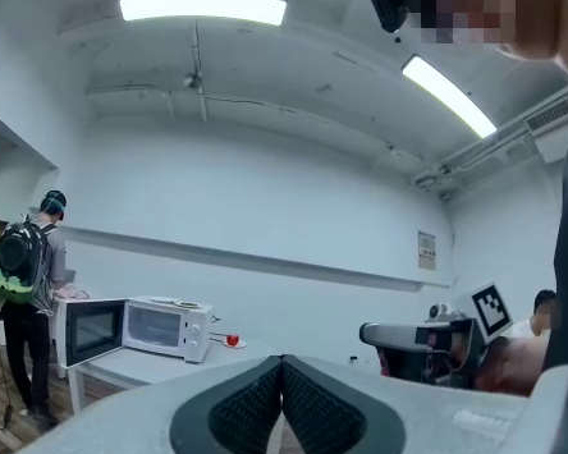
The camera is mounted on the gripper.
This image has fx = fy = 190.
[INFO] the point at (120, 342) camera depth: 0.7 m
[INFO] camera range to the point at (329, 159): 2.6 m
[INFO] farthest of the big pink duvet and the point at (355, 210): No big pink duvet in this image
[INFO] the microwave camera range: 0.8 m
